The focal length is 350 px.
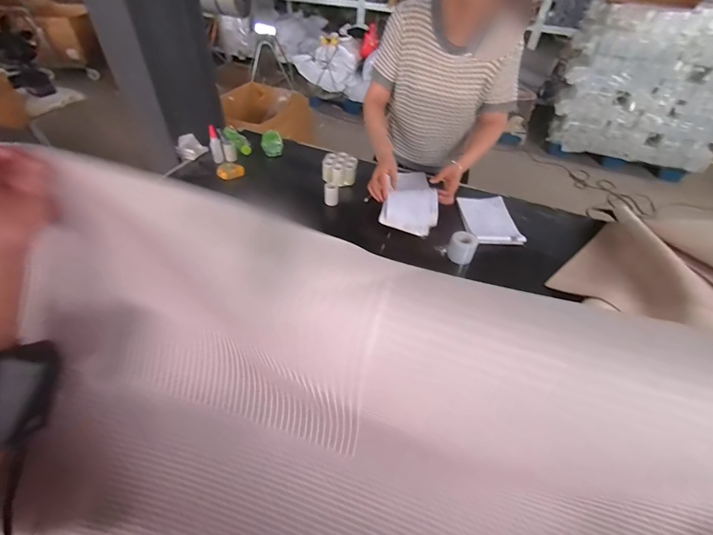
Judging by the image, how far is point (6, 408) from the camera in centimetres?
24.5

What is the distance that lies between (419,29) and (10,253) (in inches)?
44.55

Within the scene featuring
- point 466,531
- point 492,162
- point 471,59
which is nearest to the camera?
point 466,531

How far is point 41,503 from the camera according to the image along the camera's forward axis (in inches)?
12.39

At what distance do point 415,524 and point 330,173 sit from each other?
1034 millimetres

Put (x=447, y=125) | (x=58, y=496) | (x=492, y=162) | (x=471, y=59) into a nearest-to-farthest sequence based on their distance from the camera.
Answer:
(x=58, y=496)
(x=471, y=59)
(x=447, y=125)
(x=492, y=162)

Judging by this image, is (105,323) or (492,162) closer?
(105,323)

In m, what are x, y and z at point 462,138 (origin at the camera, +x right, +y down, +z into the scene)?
(0.378, -0.462, 1.237)

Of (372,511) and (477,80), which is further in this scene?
(477,80)

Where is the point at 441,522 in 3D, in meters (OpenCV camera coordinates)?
(0.071, 0.213, 0.289)

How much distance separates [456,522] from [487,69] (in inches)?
45.75

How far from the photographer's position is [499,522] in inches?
10.87

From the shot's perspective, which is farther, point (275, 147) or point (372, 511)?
point (275, 147)

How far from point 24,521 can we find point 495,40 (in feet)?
4.063

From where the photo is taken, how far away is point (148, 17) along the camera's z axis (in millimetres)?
1004

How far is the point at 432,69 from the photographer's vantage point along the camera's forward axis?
107.6 cm

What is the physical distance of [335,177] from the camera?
1.178 metres

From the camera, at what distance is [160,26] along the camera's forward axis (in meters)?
1.057

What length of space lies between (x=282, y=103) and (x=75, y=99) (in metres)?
1.203

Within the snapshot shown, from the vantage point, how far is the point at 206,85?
52.77 inches

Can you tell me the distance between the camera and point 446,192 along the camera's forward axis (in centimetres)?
109.0

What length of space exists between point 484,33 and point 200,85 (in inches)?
40.03

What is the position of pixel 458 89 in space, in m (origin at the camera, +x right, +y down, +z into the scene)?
(0.327, -0.571, 1.108)
